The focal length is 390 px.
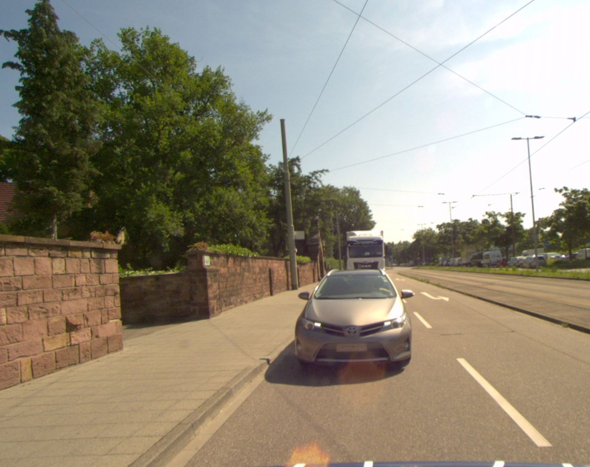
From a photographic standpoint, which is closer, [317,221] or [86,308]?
[86,308]

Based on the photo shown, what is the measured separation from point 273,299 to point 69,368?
12151 millimetres

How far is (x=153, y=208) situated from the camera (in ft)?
79.3

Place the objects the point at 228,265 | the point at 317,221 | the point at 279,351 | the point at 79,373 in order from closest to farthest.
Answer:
the point at 79,373, the point at 279,351, the point at 228,265, the point at 317,221

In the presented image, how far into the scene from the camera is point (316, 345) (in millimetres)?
5162

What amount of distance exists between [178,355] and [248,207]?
77.7ft

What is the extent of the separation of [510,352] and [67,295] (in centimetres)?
743

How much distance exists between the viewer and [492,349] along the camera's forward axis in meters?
6.50

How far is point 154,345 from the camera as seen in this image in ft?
30.1

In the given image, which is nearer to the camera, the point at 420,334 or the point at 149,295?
the point at 420,334

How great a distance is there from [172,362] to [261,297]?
1082cm

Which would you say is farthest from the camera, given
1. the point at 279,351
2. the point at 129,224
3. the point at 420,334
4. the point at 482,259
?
the point at 482,259

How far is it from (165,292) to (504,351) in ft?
33.1

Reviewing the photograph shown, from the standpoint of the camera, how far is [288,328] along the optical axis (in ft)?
33.7

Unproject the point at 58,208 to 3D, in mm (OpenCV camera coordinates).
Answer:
(-7497, -733, 14638)

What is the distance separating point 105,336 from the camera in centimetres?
746

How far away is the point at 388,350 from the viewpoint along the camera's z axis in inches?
205

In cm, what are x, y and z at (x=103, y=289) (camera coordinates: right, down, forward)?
(-325, 102, 757)

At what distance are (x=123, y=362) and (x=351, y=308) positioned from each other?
430 centimetres

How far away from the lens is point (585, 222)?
119ft

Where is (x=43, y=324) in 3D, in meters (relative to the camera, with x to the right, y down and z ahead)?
(-3.48, 1.34, 6.26)

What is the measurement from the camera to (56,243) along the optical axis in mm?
15015

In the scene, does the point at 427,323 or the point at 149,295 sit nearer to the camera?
the point at 427,323
